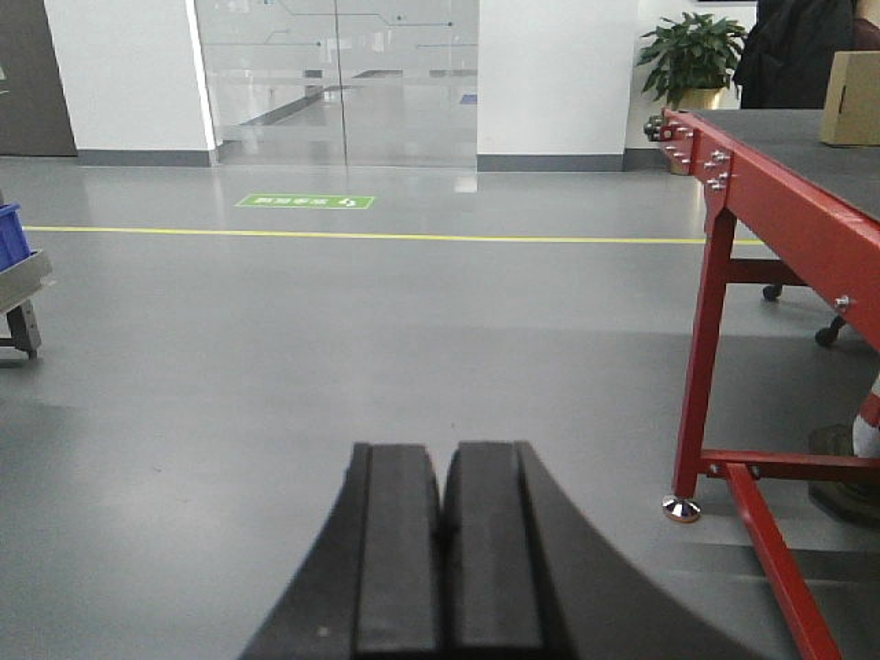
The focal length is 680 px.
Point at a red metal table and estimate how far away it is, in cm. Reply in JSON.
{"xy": [777, 206], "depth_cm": 96.0}
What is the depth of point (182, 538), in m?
1.403
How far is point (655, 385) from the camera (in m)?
1.906
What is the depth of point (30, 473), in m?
1.603
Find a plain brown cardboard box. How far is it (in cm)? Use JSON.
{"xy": [853, 96], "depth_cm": 115.7}
